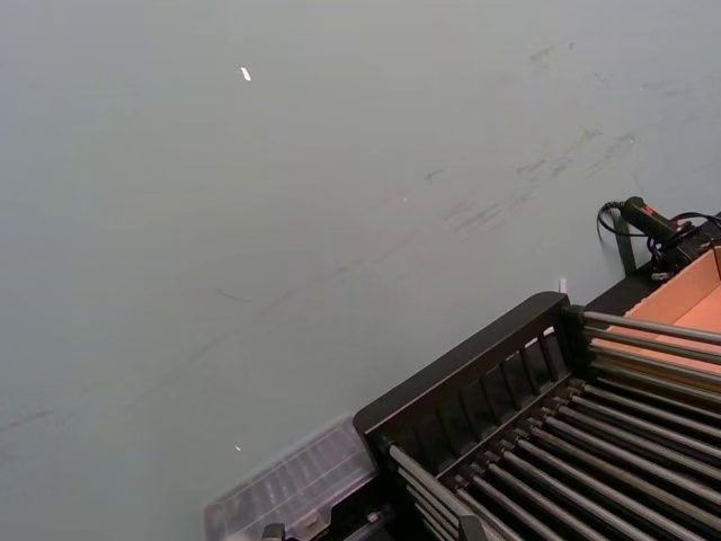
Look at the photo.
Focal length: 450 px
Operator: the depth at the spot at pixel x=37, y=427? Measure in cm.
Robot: 36.0 cm
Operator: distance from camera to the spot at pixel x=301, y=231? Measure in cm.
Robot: 40.2 cm
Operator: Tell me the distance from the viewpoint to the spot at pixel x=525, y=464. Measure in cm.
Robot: 34.4 cm
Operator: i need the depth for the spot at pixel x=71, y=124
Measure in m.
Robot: 0.330 m
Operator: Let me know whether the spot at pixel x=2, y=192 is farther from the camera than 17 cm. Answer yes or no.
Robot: yes
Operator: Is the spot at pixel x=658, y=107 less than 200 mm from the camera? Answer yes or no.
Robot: no
